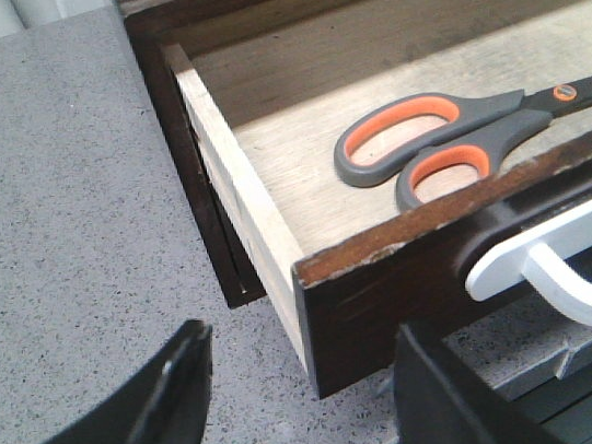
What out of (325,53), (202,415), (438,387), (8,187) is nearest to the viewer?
(438,387)

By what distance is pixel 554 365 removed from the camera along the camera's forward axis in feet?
1.05

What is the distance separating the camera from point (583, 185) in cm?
16.6

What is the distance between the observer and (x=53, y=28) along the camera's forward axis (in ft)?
2.13

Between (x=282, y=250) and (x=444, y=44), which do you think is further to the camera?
(x=444, y=44)

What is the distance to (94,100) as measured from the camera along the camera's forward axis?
0.54 meters

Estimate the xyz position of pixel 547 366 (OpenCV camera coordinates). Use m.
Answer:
(0.146, 0.084, 0.315)

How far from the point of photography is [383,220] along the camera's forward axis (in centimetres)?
24.5

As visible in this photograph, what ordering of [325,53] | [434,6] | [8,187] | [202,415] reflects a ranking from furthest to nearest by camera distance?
1. [8,187]
2. [434,6]
3. [325,53]
4. [202,415]

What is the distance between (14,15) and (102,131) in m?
0.26

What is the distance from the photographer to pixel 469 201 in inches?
6.01

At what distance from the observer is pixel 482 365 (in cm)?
31.4

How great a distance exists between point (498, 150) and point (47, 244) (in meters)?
0.33

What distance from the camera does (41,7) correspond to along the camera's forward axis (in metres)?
0.66

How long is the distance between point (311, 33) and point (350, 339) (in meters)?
0.22

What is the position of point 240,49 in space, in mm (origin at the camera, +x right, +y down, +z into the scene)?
(-33, -102, 317)

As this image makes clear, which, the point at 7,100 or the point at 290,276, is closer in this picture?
the point at 290,276

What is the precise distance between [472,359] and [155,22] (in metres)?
0.25

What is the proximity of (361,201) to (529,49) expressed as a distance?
150 millimetres

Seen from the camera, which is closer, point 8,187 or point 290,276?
point 290,276

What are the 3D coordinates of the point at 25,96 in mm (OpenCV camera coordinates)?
(-278, -129, 560)

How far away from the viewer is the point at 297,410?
313 mm

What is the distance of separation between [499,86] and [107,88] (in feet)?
1.33
